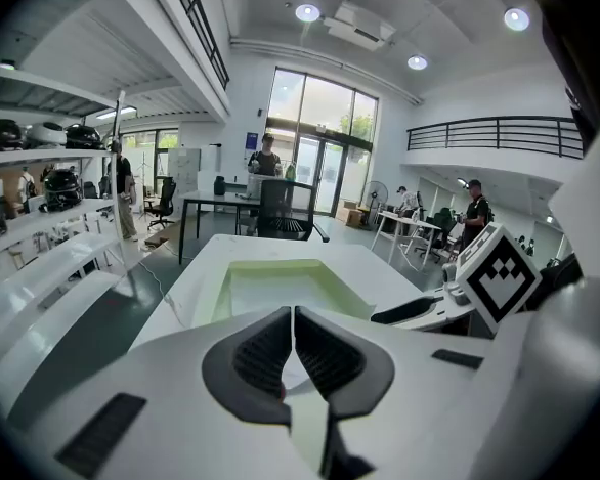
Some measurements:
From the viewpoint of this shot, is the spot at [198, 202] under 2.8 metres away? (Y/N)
Y
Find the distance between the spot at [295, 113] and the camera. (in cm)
410.5 centimetres
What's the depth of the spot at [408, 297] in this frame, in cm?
44.2 centimetres
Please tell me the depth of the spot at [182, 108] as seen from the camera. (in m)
2.794 metres
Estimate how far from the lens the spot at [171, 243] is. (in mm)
2085 millimetres
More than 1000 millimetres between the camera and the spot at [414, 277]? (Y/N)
Y
